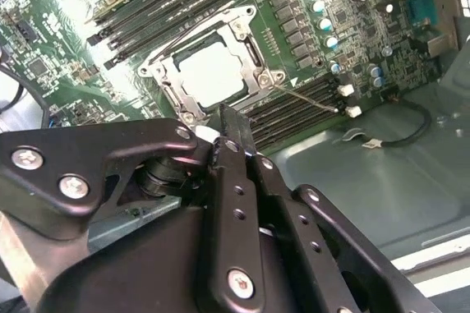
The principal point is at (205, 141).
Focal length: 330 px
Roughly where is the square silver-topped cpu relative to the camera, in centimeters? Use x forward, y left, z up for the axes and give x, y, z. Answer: [25.7, -0.5, 5.4]
